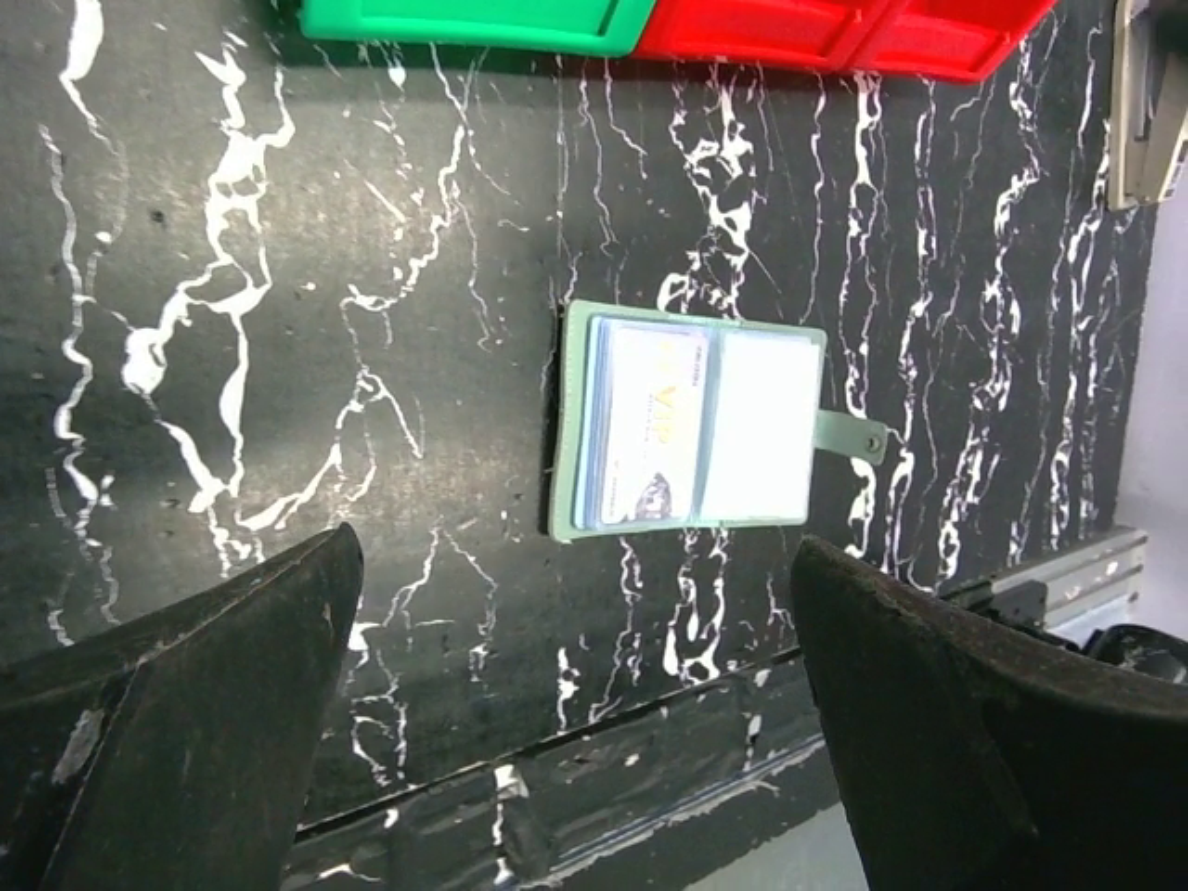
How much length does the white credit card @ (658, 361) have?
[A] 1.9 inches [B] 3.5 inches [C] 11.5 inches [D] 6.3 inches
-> [B] 3.5 inches
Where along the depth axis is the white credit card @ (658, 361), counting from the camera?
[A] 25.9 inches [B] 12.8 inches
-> [B] 12.8 inches
